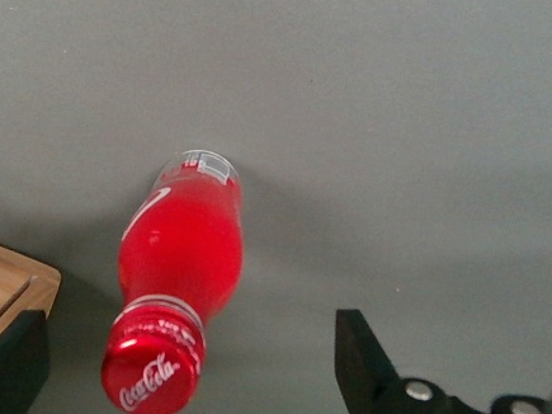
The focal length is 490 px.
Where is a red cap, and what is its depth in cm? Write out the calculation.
Location: (155, 348)
Endpoints: (107, 345), (199, 368)
Size in pixels = sqrt((199 - 107)^2 + (368 - 345)^2) = 95 px
Physical size ≈ 2.6 cm
Distance = focal length * physical size / size in pixels = 490 * 2.6 / 95 = 13.4 cm
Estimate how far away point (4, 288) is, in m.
0.274
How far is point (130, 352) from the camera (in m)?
0.129
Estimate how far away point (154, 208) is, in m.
0.203
